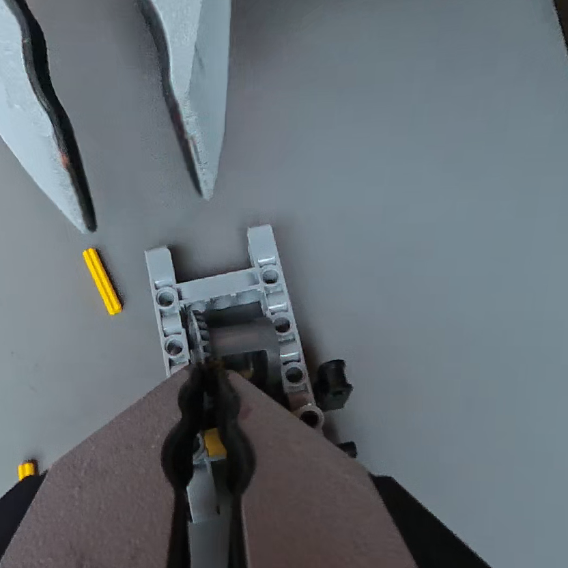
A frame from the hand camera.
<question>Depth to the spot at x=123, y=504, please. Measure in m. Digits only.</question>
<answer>0.080</answer>
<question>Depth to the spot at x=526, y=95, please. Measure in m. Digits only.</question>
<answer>0.241</answer>
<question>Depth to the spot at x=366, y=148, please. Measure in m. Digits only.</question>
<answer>0.219</answer>
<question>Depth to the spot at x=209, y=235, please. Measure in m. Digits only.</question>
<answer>0.192</answer>
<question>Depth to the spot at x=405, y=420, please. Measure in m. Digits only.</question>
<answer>0.172</answer>
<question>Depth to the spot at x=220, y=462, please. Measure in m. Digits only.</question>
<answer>0.151</answer>
